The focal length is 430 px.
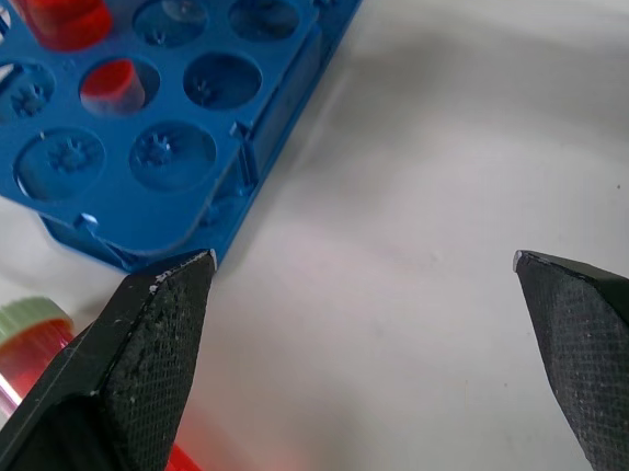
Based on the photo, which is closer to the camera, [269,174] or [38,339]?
[38,339]

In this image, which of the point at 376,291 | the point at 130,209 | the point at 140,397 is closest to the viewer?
the point at 140,397

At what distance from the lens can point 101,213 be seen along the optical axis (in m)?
0.135

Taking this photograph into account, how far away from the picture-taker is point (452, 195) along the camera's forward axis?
0.623 ft

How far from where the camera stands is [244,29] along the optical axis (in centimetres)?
17.2

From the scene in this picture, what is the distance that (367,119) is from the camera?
8.06 inches

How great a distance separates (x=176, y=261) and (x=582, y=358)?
7.8 cm

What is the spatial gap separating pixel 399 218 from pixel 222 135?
82 millimetres

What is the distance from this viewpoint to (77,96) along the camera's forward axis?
0.149 metres

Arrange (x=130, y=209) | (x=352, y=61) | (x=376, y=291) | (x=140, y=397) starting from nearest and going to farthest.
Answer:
(x=140, y=397) → (x=130, y=209) → (x=376, y=291) → (x=352, y=61)

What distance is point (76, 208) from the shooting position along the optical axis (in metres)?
0.135

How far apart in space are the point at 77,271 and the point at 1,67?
0.078 meters

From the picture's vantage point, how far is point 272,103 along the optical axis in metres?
0.161

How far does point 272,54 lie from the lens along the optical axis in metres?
0.160

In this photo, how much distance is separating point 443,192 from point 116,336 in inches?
6.19

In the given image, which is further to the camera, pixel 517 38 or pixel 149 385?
pixel 517 38

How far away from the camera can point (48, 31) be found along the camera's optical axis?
0.146m

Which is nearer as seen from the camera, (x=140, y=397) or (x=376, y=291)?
(x=140, y=397)

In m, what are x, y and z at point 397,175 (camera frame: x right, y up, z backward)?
(0.037, 0.027, -0.193)

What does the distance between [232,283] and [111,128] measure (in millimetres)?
71

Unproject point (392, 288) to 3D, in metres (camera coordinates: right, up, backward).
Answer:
(0.031, -0.021, -0.172)

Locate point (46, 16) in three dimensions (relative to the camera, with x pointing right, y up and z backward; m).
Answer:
(-0.088, 0.072, -0.142)

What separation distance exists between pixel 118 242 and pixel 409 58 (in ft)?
0.551
